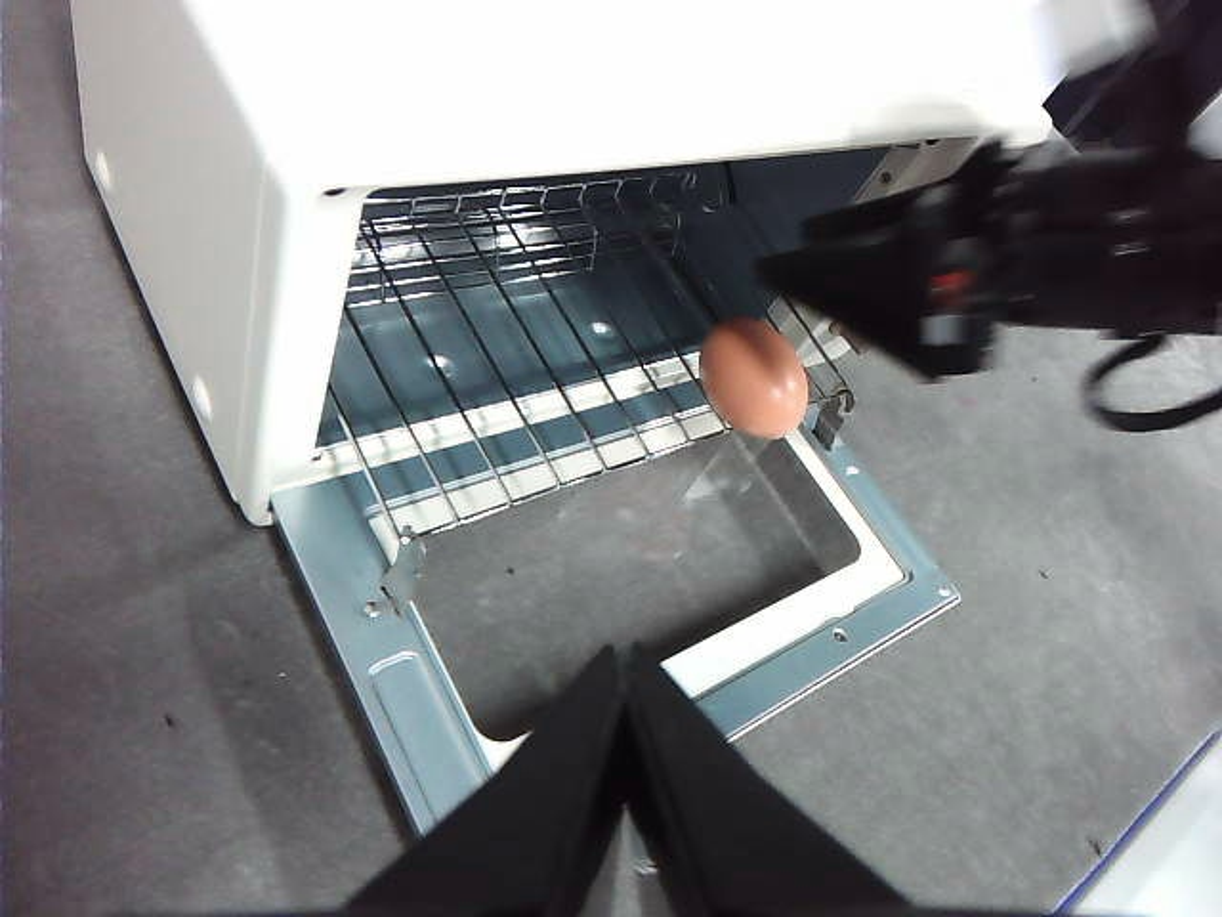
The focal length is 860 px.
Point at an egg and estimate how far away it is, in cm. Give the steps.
Position in the image: (755, 375)
Edges: (755, 319), (755, 436)
Span in pixels = 436 - 319 = 117 px
Real span ≈ 5.4 cm
Distance from the camera = focal length × real span / span in pixels = 860 × 5.4 / 117 = 39.7 cm
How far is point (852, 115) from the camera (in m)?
0.331
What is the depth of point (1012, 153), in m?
0.345
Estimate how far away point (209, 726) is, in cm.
32.2
